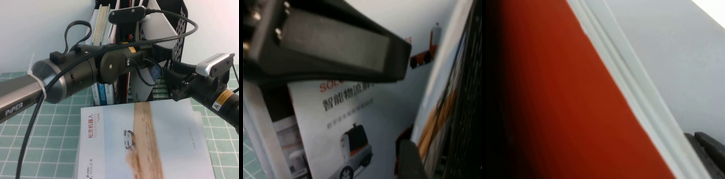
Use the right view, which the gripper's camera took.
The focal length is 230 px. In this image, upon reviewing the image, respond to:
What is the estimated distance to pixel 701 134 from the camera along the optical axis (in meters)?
0.112
